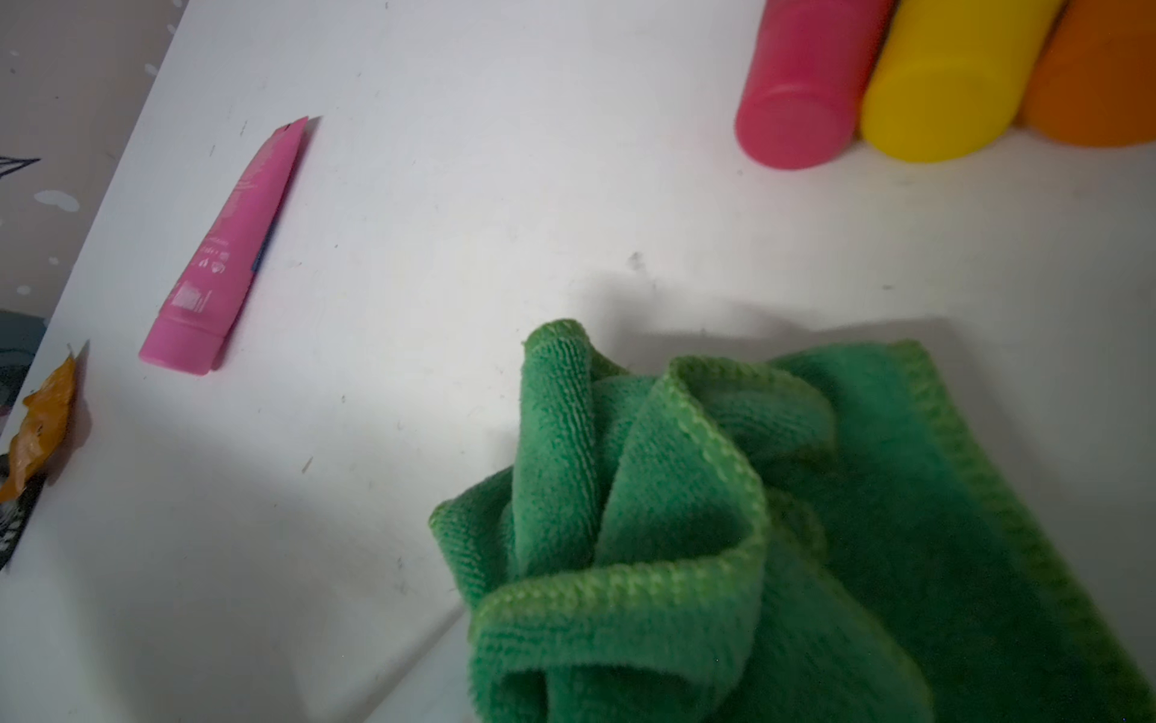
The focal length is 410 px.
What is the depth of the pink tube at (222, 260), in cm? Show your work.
True size ≈ 12.7 cm
Opposite edges: (172, 369), (285, 126)
Size in pixels = sqrt((285 - 172)^2 + (369 - 126)^2) = 268 px
Distance = focal length * true size / size in pixels = 410 * 12.7 / 268 = 19.4 cm
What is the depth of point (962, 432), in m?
0.07
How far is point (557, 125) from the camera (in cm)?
12.7
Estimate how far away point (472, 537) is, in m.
0.08
